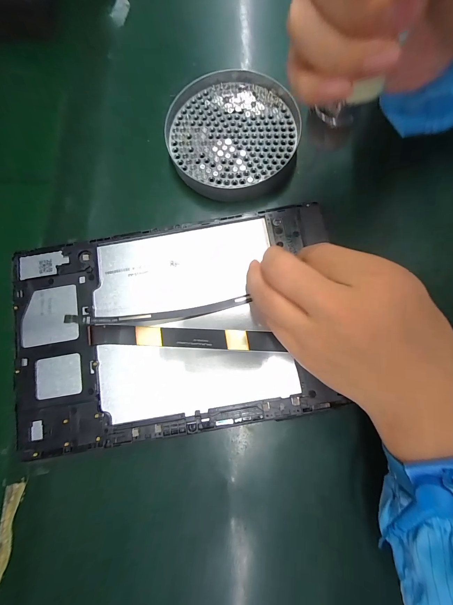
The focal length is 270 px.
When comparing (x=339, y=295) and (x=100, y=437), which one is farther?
(x=100, y=437)

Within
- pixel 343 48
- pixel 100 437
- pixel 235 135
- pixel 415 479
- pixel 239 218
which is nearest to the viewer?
pixel 343 48

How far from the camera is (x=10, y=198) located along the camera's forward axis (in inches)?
10.20

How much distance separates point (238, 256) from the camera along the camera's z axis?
20.4cm

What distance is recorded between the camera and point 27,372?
19.0 centimetres

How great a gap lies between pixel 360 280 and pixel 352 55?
0.299 ft

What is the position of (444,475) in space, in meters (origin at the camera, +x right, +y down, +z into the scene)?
(0.098, 0.078, 0.122)

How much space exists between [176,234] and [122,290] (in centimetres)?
6.0

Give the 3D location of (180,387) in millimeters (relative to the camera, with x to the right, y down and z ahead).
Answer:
(-32, 60, 191)

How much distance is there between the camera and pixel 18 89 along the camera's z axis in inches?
10.45

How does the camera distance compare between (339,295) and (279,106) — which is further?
(279,106)

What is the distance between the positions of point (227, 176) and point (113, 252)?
0.114 m

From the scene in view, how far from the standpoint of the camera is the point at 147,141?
9.94 inches

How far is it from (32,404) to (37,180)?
20.4 cm

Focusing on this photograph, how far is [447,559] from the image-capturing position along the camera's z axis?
12.5 centimetres

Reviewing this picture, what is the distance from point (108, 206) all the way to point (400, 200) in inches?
10.22

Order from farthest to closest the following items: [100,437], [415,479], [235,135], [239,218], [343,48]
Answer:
1. [235,135]
2. [239,218]
3. [100,437]
4. [415,479]
5. [343,48]

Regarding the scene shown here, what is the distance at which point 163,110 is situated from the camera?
26.1cm

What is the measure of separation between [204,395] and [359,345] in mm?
108

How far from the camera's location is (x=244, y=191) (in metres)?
0.221

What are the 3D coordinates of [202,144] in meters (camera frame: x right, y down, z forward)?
(-0.021, -0.139, 0.238)

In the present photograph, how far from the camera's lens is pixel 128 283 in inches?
7.91

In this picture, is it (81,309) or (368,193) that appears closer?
(81,309)
